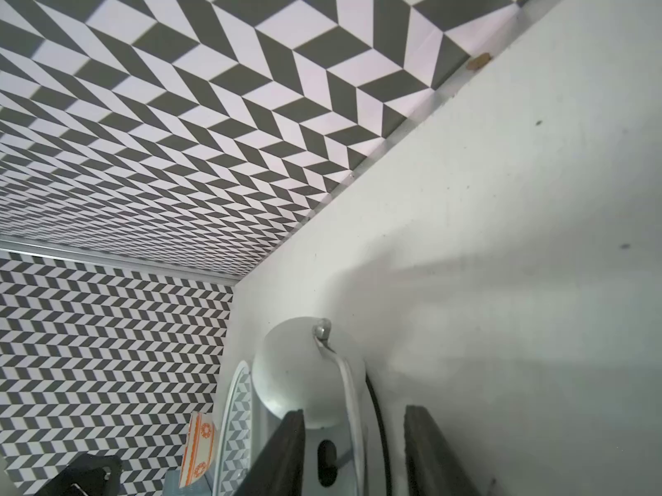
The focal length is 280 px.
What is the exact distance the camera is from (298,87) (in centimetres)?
19.9

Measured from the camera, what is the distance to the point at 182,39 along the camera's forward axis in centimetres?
16.8

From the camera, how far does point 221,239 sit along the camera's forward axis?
1.707 ft

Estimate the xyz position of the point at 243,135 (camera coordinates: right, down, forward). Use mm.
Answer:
(-79, -95, 252)

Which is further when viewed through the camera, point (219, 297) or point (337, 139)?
point (219, 297)

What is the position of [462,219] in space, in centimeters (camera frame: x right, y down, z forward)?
(6.5, -1.3, 13.9)

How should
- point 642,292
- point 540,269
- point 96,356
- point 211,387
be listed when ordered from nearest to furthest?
point 642,292 → point 540,269 → point 96,356 → point 211,387

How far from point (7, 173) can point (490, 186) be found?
0.545 metres

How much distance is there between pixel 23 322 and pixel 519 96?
37.75 inches

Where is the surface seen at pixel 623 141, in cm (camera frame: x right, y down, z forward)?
(8.9, -3.0, 8.7)

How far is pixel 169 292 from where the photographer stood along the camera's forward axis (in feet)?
2.591

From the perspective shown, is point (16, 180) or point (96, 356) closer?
point (16, 180)

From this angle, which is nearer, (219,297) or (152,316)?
(152,316)

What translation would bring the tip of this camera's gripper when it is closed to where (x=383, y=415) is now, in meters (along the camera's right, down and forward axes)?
(0.031, 0.035, 0.061)

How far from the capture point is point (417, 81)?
0.620 feet

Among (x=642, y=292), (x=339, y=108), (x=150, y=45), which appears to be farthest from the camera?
(x=339, y=108)

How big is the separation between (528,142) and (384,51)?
0.332 ft

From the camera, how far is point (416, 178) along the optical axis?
0.623 ft

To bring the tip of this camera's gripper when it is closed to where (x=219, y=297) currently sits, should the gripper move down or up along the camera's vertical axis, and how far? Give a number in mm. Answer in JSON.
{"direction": "down", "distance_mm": 95}

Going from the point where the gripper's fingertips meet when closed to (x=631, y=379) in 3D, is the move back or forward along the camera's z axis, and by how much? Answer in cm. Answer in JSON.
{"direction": "back", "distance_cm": 1.9}

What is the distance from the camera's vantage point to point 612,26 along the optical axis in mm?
97

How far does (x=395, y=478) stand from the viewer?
0.426ft

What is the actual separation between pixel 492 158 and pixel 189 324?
2.888ft

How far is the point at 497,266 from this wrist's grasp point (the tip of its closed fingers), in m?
0.085

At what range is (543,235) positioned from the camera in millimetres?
101

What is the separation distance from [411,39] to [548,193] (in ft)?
0.378

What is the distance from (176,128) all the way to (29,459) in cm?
85.4
